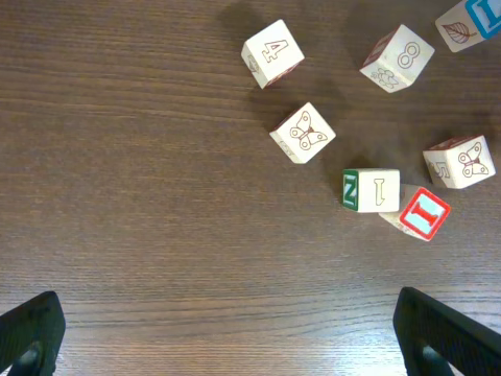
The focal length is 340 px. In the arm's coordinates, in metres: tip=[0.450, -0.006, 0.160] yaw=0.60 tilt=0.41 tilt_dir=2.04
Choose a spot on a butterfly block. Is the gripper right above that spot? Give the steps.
Butterfly block: pixel (401, 53)
Where the gripper would land: (218, 220)
Offset right in the picture ~ 0.123 m
Offset up in the picture ~ 0.120 m
Picture right, in the arm's axes = (cos(yaw), sin(yaw)) = (cos(0.60), sin(0.60)) = (0.825, 0.565)
Picture up, in the arm's axes = (-sin(yaw), cos(yaw)) = (-0.565, 0.825)
Move = offset right * picture right + offset up * picture up = 0.123 * (0.825, 0.565) + 0.120 * (-0.565, 0.825) = (0.034, 0.168) m
Target = tip + move = (0.450, -0.006) + (0.034, 0.168) = (0.484, 0.162) m
Distance to move = sqrt(0.034**2 + 0.168**2) = 0.171 m
Lined up (within 0.02 m)? 0.171 >= 0.02, so no
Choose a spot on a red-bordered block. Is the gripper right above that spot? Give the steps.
Red-bordered block: pixel (426, 212)
Where the gripper would land: (218, 220)
Offset right in the picture ~ 0.149 m
Offset up in the picture ~ 0.011 m
Picture right, in the arm's axes = (cos(yaw), sin(yaw)) = (cos(0.60), sin(0.60)) = (0.825, 0.565)
Picture up, in the arm's axes = (-sin(yaw), cos(yaw)) = (-0.565, 0.825)
Move = offset right * picture right + offset up * picture up = 0.149 * (0.825, 0.565) + 0.011 * (-0.565, 0.825) = (0.117, 0.093) m
Target = tip + move = (0.450, -0.006) + (0.117, 0.093) = (0.567, 0.087) m
Distance to move = sqrt(0.117**2 + 0.093**2) = 0.149 m
Lined up (within 0.02 m)? 0.149 >= 0.02, so no
